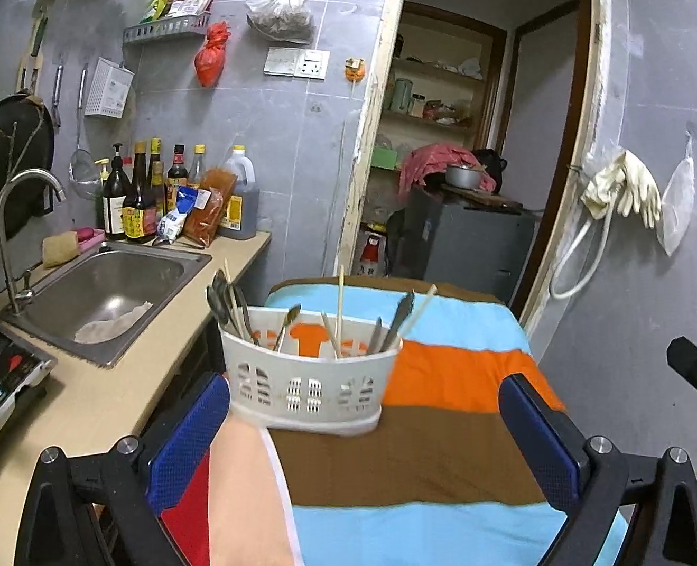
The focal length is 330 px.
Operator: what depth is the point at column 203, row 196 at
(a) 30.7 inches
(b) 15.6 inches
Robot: a
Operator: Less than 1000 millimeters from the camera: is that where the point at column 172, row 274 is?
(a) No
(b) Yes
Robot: b
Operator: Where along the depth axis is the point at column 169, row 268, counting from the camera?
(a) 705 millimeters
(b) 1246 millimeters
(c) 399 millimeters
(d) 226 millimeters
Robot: a
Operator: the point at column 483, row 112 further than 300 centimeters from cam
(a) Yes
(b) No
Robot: b
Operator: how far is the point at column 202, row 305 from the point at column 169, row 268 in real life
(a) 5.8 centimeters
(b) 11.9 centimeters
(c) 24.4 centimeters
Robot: c
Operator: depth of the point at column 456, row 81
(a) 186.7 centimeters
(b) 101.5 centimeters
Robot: a
